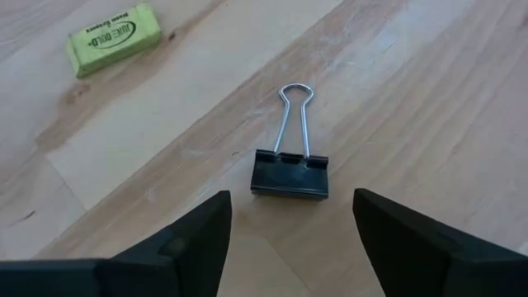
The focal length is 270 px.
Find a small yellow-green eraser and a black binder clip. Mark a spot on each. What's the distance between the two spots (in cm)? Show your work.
Small yellow-green eraser: at (120, 36), depth ≈ 12.5 cm
Black binder clip: at (289, 173), depth ≈ 10.8 cm
Difference in the image plane ≈ 10.1 cm
Depth difference = 12.5 - 10.8 = 1.7 cm
Total distance = √(difference in the image plane² + depth difference²) = √(10.1² + 1.7²) = 10.2 cm
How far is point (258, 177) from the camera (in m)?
0.11
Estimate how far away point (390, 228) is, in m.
0.08
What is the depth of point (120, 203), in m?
0.11
